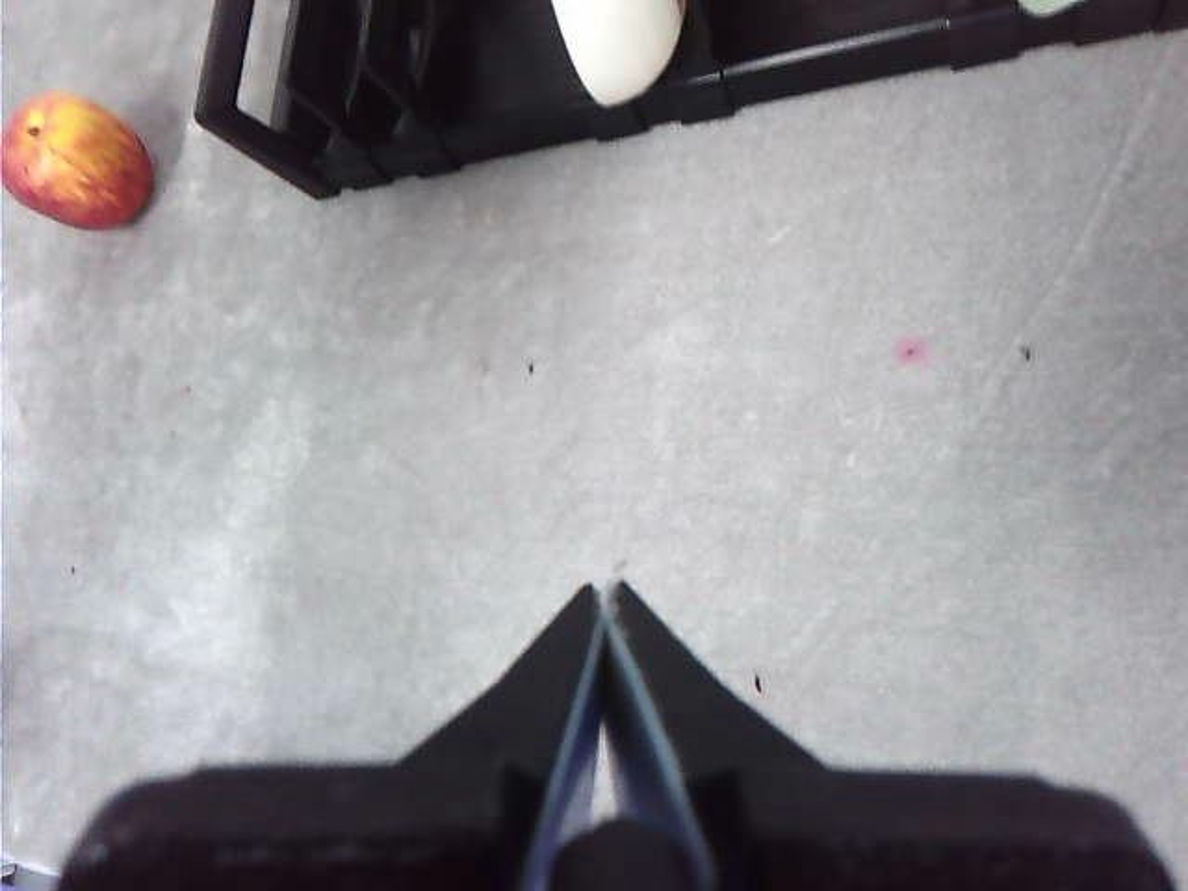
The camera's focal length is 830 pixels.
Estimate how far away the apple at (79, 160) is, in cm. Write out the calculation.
Physical size ≈ 7.0 cm
Edge pixels: (50, 218), (105, 109)
Apparent size = √((105 − 50)² + (218 − 109)²) = 122 px
Distance = focal length × physical size / apparent size = 830 × 7.0 / 122 = 47.6 cm
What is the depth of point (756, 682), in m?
0.313
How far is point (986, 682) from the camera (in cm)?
28.1
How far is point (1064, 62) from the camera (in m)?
0.312
